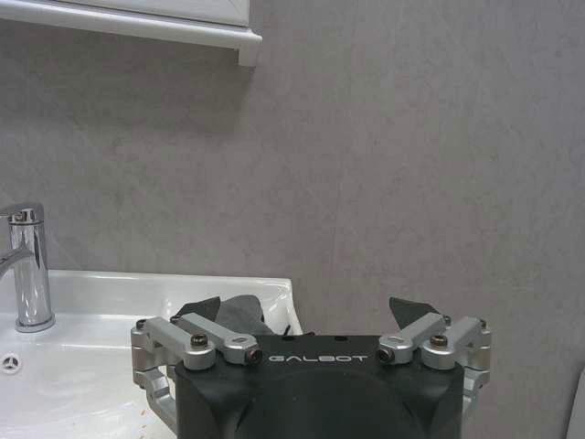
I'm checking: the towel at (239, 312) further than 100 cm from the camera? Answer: No
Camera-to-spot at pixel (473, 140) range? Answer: Approximately 66 cm
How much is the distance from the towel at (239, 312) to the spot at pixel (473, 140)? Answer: Approximately 53 cm
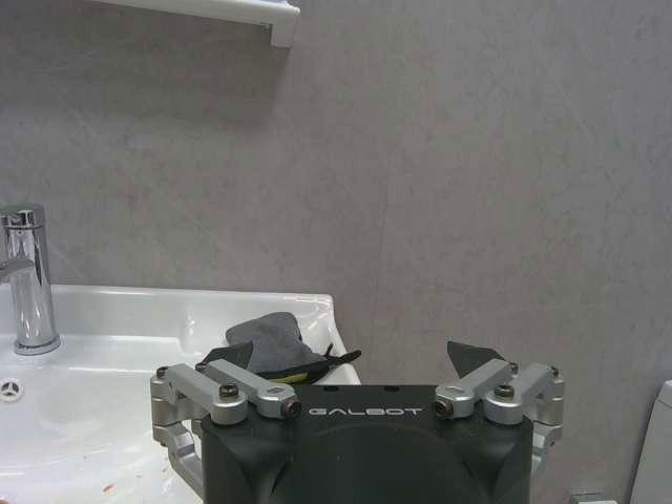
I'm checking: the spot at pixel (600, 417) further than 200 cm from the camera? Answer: No
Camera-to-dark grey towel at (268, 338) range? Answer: Approximately 52 cm
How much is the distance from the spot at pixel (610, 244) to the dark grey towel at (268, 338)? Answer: Approximately 63 cm
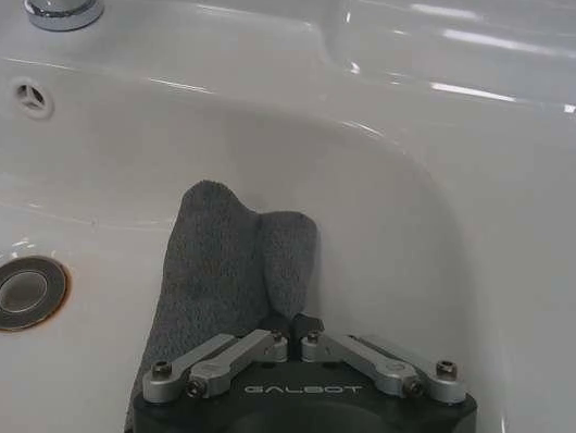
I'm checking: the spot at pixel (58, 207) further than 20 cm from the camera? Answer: Yes
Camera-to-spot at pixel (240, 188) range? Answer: Approximately 28 cm
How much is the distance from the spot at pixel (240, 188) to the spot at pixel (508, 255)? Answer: Approximately 16 cm
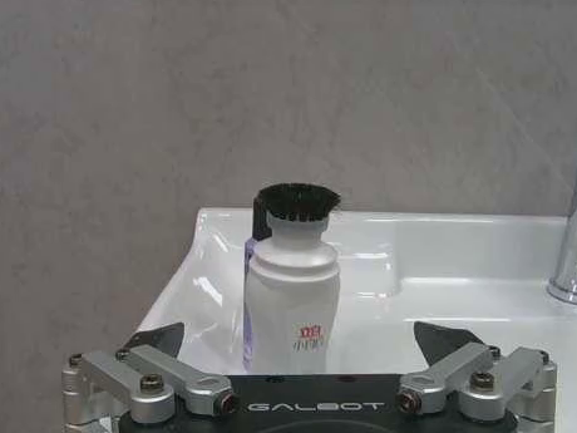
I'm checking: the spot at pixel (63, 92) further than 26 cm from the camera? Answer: Yes
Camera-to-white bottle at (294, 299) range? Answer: Approximately 21 cm
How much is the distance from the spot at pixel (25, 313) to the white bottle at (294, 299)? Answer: Approximately 49 cm
